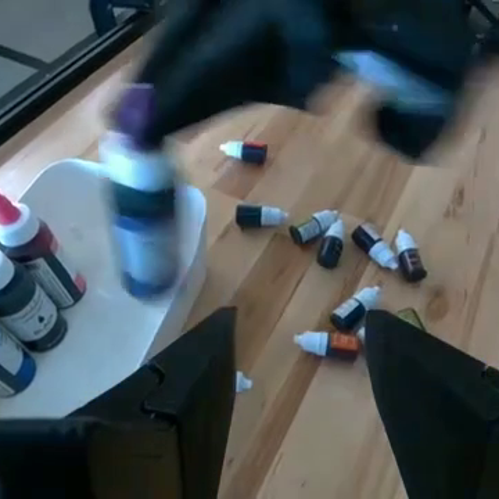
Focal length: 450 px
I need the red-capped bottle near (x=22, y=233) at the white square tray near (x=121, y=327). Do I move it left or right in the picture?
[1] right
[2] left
[1] right
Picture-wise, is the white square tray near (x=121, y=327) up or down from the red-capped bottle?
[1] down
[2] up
[1] down
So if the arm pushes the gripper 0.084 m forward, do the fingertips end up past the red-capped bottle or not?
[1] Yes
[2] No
[2] No
